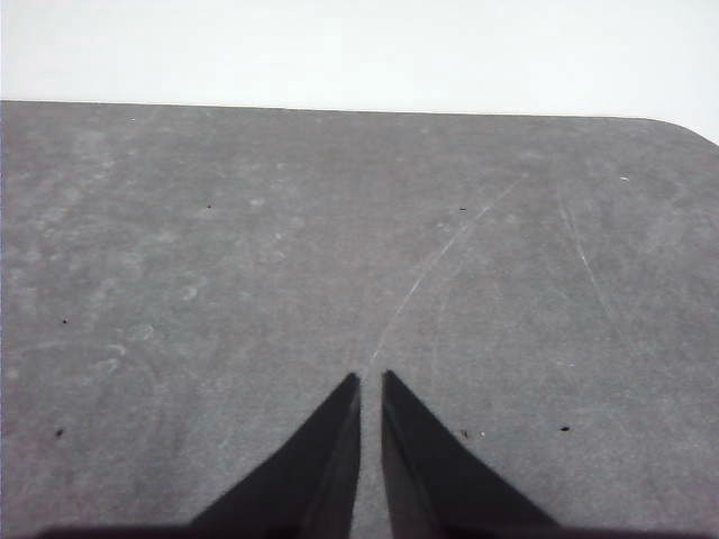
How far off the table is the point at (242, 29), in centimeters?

It's 9.6 cm up.

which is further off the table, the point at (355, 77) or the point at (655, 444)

It's the point at (355, 77).

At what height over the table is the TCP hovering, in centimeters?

I'd estimate 11.7 cm.

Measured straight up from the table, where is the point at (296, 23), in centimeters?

Its height is 10.5 cm.

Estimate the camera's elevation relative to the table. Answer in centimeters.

It's 21.1 cm up.

